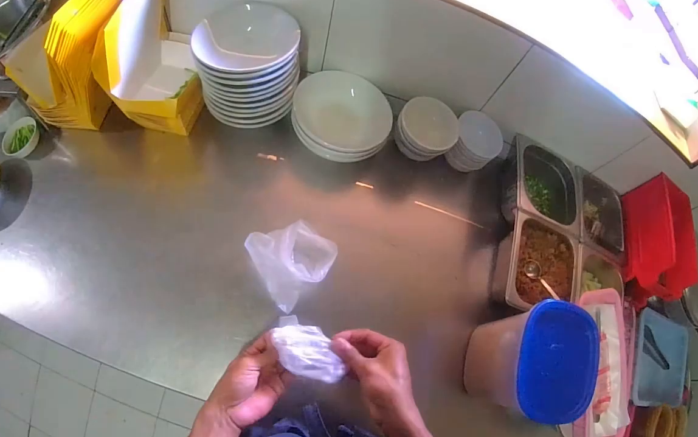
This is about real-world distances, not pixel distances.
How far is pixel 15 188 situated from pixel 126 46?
1.278ft

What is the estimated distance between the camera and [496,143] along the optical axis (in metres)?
0.644

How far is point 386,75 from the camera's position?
0.647m

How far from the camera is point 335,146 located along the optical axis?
621mm

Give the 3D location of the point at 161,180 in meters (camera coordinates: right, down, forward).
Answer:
(-0.325, -0.075, 0.597)

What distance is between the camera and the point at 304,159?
26.88 inches

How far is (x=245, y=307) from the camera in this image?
549 mm

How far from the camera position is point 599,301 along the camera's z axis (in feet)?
1.747

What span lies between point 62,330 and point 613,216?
113.4cm

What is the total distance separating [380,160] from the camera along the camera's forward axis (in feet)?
2.429

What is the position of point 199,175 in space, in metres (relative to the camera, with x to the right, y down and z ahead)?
(-0.256, -0.079, 0.611)

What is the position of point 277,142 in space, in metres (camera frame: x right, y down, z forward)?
(-0.127, -0.141, 0.670)

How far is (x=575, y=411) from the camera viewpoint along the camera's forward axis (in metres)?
0.425

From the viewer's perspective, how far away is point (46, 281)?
486 millimetres

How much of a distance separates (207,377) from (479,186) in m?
0.654

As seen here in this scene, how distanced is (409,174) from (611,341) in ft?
1.688
